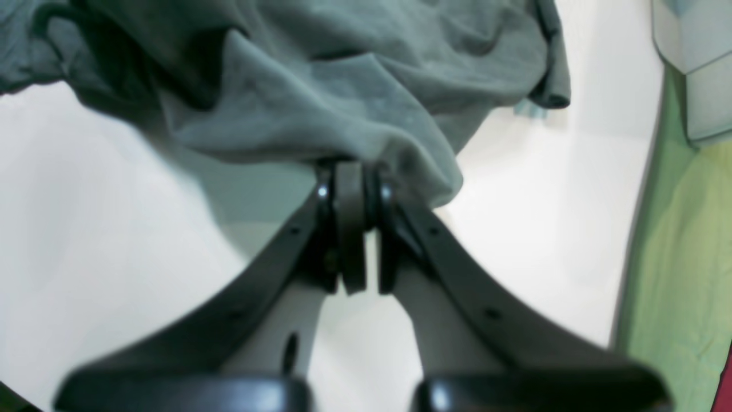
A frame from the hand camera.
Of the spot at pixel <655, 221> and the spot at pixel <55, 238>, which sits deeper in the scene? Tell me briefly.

The spot at pixel <655, 221> sits farther back.

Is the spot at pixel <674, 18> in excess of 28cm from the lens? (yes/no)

yes

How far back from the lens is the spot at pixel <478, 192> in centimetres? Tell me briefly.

It's roughly 27.3cm from the lens.

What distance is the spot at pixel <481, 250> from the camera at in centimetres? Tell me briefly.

The spot at pixel <481, 250> sits about 26.3cm away.

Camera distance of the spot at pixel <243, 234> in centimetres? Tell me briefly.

Maybe 20.9cm.

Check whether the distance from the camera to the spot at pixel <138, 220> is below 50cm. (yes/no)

yes

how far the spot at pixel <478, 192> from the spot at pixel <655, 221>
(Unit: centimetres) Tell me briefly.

Around 21.5cm, point to point.

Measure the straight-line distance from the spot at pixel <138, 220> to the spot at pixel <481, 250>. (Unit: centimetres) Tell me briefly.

Somewhere around 24.9cm.

